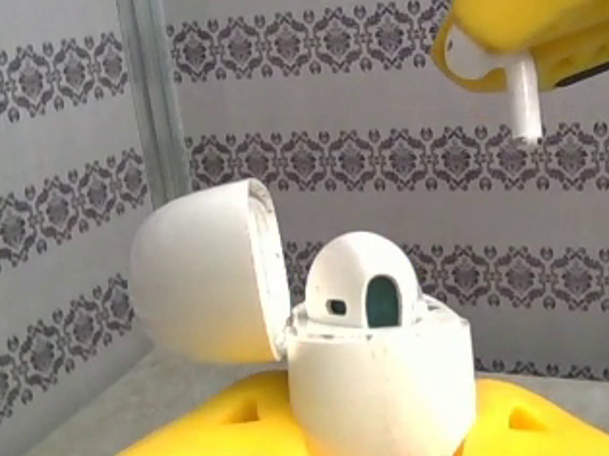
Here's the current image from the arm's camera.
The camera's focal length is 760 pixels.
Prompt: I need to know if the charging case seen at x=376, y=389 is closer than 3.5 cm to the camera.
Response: No.

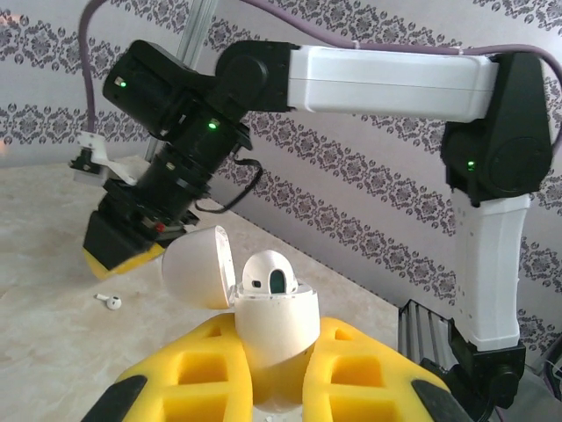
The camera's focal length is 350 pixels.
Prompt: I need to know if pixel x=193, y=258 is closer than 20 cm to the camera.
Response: Yes.

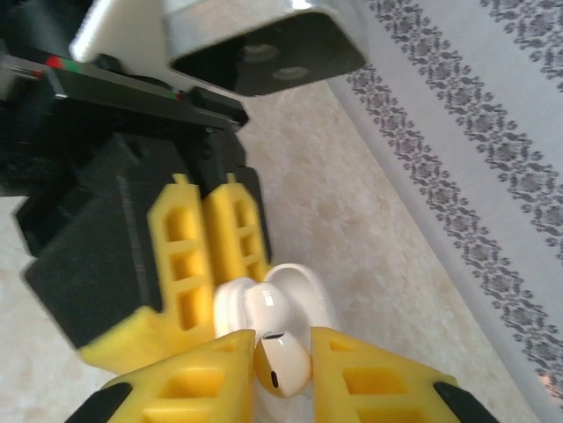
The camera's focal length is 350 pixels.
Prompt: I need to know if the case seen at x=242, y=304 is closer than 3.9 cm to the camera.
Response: No.

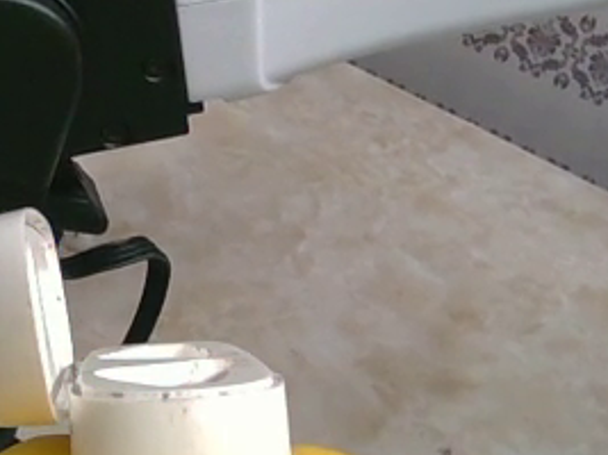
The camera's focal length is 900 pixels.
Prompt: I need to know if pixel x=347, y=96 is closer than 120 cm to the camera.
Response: Yes.

